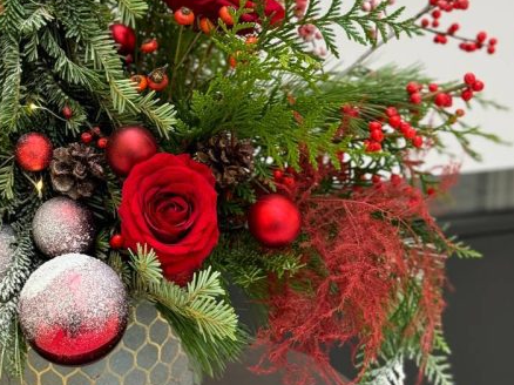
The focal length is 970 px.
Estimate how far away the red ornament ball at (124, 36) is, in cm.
76.6
